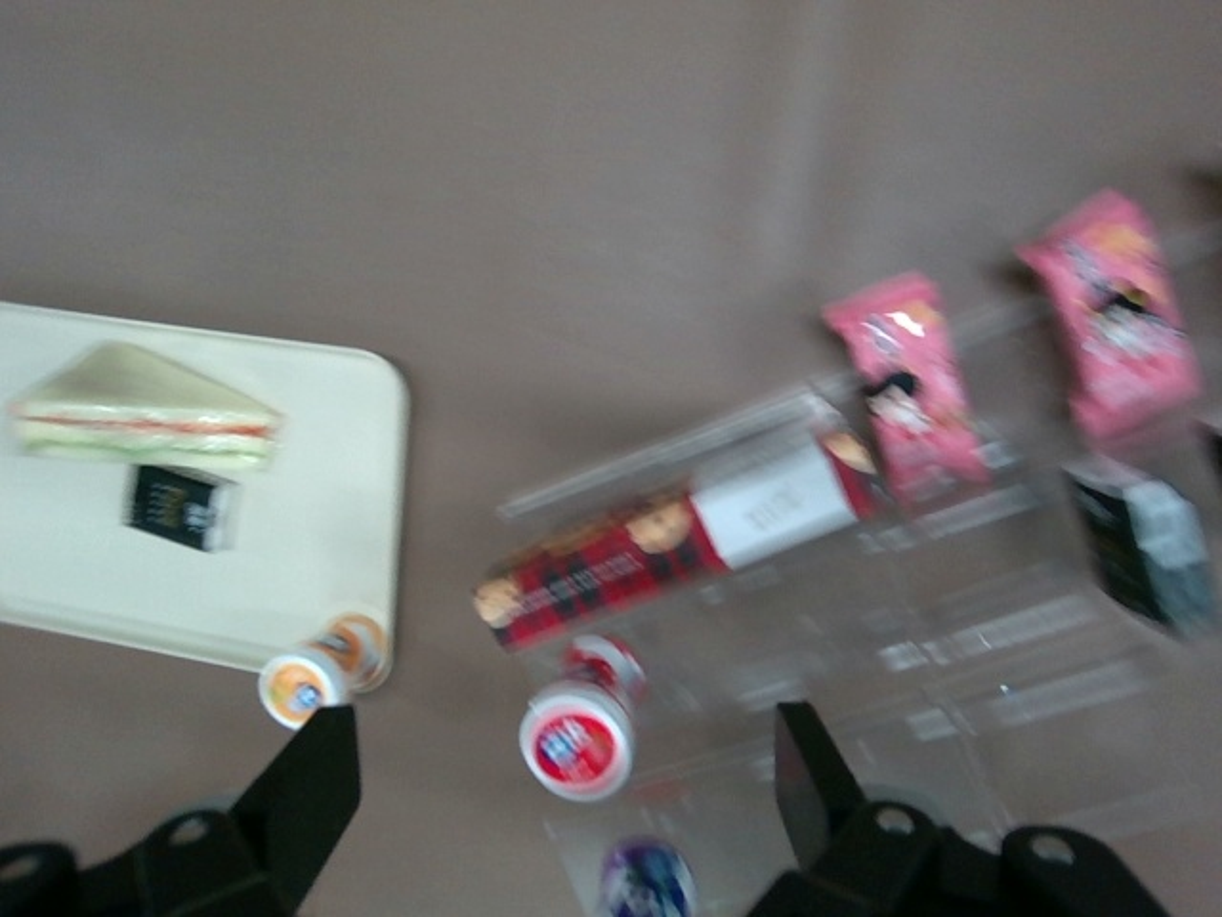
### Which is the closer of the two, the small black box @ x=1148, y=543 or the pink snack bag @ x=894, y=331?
The small black box

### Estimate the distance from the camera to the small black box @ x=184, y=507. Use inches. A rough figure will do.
22 inches

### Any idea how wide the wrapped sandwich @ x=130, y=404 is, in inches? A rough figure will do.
3 inches

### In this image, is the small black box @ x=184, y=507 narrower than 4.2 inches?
Yep

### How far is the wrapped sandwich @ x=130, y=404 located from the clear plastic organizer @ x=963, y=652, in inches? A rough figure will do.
25 inches

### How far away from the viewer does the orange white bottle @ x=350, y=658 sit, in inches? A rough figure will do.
21 inches

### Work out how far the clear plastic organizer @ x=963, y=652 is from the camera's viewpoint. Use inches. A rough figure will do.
20 inches

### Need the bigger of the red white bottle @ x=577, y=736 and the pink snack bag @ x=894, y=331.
The pink snack bag

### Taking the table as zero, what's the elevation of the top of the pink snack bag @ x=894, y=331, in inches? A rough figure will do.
3 inches

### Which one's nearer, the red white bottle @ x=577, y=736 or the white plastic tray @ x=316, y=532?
The red white bottle

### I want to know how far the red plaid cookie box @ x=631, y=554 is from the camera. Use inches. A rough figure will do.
16 inches

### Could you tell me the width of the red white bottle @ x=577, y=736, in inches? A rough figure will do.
2 inches

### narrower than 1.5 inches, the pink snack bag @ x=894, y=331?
Nope

